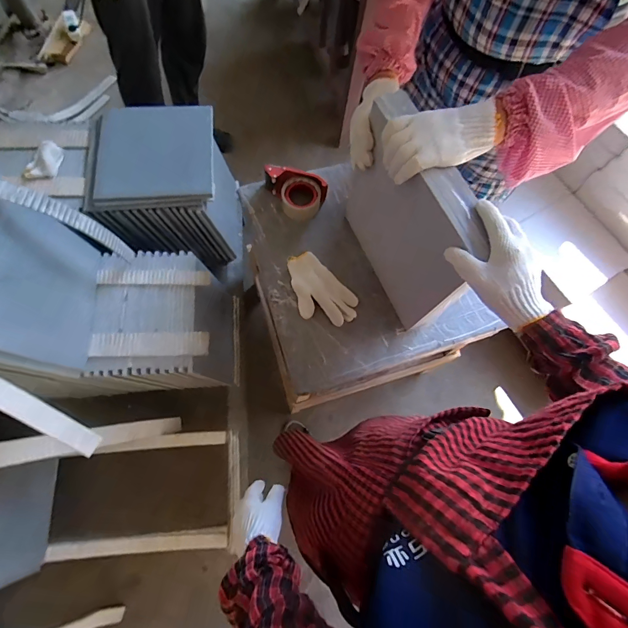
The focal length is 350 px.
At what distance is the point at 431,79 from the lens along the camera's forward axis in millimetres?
694

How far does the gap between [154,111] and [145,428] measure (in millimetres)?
909

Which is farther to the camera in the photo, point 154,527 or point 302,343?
point 154,527

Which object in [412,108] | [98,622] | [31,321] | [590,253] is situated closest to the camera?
[412,108]

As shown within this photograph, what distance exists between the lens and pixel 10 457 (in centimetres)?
75.7

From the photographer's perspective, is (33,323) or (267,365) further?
(267,365)

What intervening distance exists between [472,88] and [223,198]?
0.82 metres

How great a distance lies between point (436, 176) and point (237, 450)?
0.90 metres

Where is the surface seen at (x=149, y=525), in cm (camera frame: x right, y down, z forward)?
(-51.3, 66.0, 108.7)

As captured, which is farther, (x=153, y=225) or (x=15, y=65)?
(x=15, y=65)

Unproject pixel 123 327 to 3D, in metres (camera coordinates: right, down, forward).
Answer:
(-0.455, 0.032, 0.830)

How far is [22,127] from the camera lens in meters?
1.00

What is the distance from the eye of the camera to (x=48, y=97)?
1696mm

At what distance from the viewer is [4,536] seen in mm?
826

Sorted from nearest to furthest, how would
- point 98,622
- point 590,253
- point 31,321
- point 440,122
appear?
point 440,122 → point 31,321 → point 98,622 → point 590,253

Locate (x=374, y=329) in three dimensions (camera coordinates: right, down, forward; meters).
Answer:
(0.125, 0.033, 0.719)

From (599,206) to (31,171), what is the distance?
1.71 meters

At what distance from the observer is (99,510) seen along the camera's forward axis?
1020 mm

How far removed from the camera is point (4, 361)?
1.967 feet

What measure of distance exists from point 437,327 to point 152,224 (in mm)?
824

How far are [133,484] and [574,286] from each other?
1.58 m

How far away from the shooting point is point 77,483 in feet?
3.27

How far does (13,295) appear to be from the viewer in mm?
629
